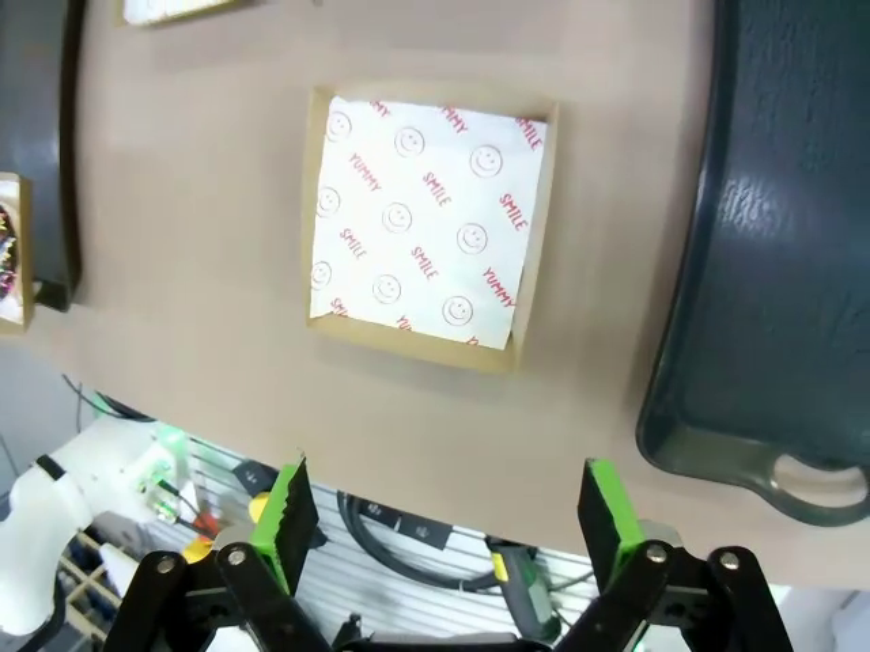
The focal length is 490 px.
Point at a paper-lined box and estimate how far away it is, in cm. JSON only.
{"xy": [431, 228], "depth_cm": 27.4}
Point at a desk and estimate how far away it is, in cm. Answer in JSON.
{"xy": [205, 204], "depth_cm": 31.2}
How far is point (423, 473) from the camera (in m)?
0.339
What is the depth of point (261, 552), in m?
0.096
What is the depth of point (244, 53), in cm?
26.4
